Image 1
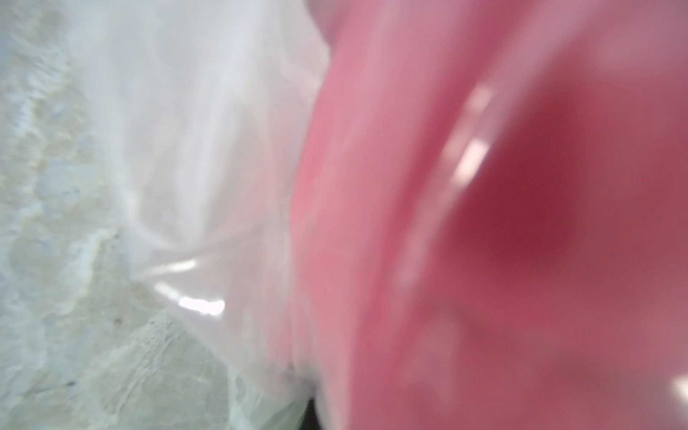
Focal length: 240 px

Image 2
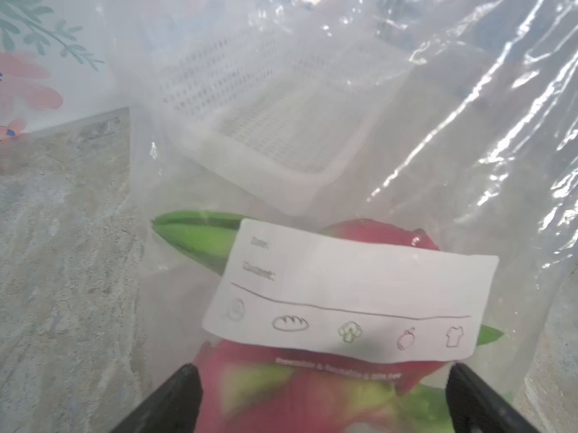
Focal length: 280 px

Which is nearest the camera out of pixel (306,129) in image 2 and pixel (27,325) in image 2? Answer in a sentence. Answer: That would be pixel (27,325) in image 2.
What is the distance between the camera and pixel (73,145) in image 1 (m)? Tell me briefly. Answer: Roughly 0.073 meters from the viewpoint.
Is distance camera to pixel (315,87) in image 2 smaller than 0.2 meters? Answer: No.
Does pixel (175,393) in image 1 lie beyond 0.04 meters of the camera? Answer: Yes.
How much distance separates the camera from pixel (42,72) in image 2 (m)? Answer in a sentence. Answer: That's 0.399 meters.
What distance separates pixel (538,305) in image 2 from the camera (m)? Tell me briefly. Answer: Around 0.307 meters.
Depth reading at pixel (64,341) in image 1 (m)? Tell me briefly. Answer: Roughly 0.075 meters.
